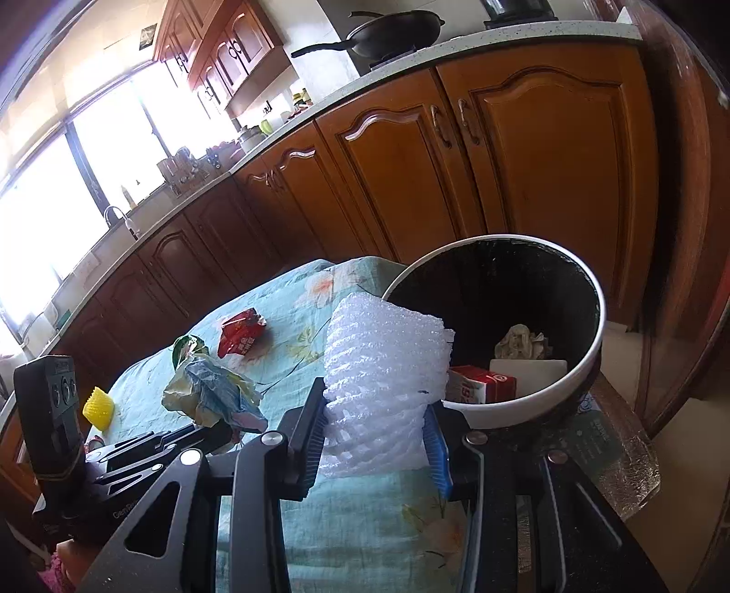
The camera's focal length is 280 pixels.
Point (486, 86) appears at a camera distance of 0.39 meters.
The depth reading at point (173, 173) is 1.30 meters.
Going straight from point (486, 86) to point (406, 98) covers 0.20 meters.
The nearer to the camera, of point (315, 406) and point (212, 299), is point (315, 406).
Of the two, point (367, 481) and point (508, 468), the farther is point (367, 481).
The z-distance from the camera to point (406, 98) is 0.52 meters.
